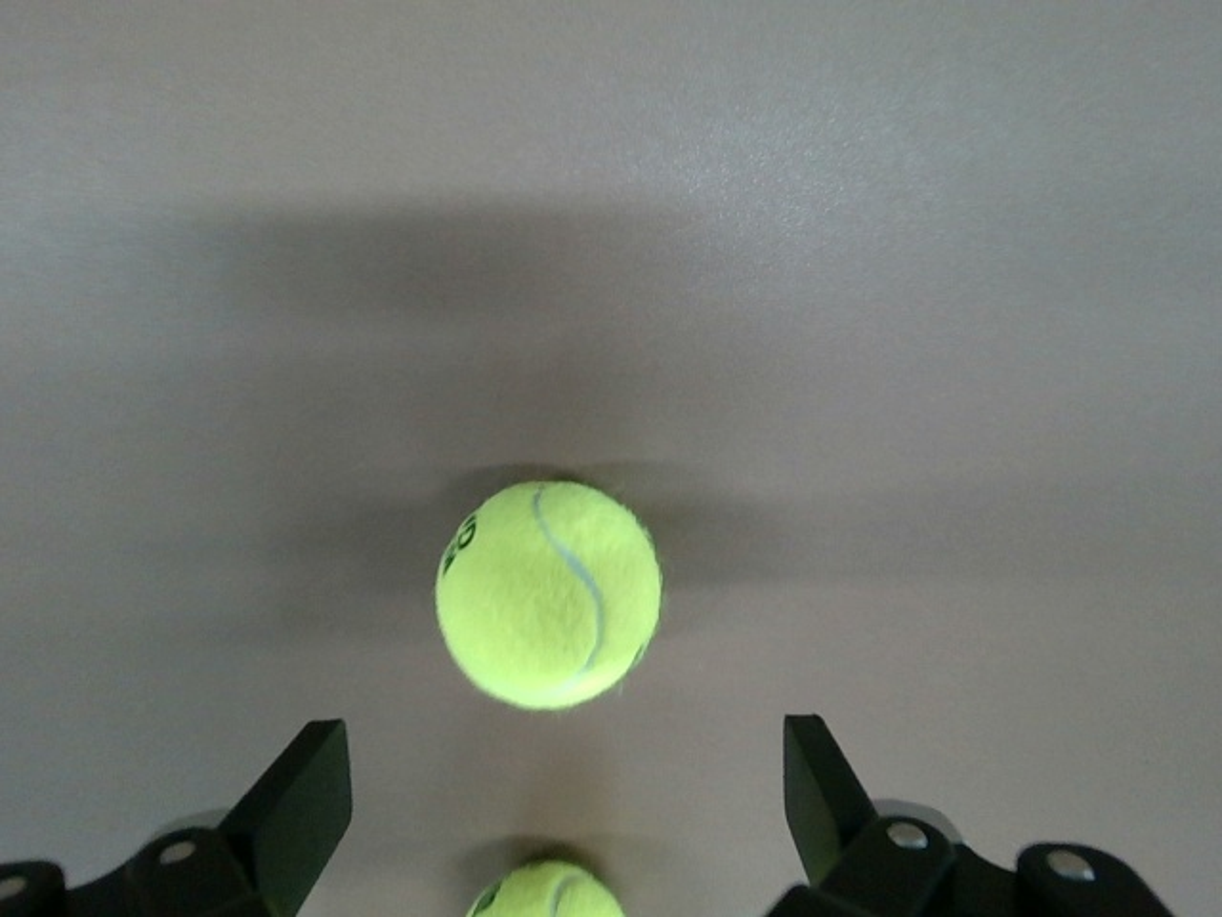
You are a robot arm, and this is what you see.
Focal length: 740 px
- the tennis ball at <548, 577> width, estimated: 2.5 in
